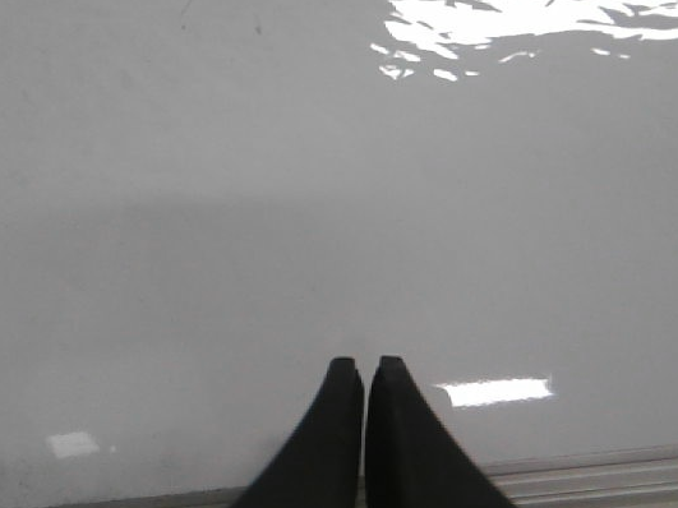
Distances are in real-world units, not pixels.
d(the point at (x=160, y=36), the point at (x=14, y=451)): 113 millimetres.
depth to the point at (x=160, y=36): 170 millimetres.
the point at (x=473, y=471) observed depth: 79 millimetres.
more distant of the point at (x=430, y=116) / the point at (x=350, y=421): The point at (x=430, y=116).
